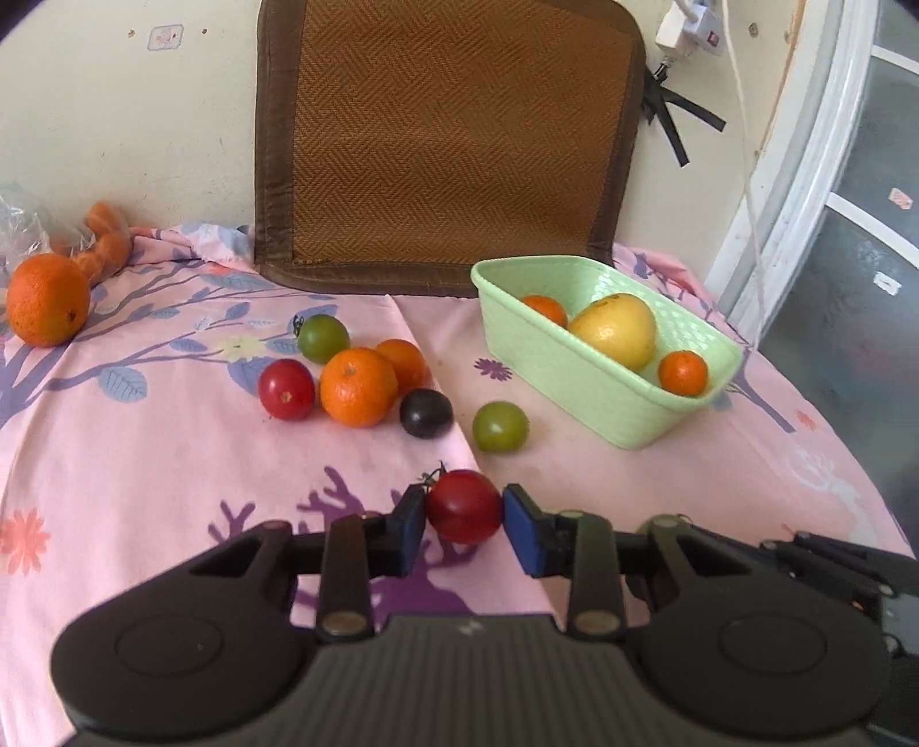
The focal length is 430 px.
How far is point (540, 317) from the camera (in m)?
0.227
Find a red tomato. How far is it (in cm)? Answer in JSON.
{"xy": [285, 385], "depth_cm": 18.3}
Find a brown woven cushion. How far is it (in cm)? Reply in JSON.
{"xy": [425, 138], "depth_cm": 33.6}
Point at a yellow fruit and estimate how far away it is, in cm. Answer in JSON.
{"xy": [617, 325], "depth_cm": 25.0}
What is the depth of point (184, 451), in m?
0.163
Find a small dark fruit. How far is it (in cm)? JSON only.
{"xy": [425, 413], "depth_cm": 19.9}
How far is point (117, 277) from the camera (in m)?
0.269
